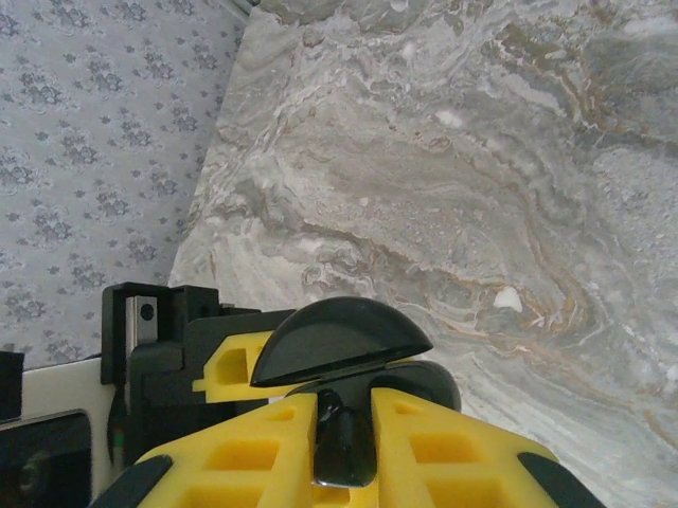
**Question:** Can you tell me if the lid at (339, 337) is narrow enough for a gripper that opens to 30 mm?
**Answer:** Yep

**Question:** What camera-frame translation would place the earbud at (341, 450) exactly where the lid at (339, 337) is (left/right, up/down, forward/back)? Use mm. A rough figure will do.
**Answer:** 0 mm to the left, 24 mm up, 5 mm forward

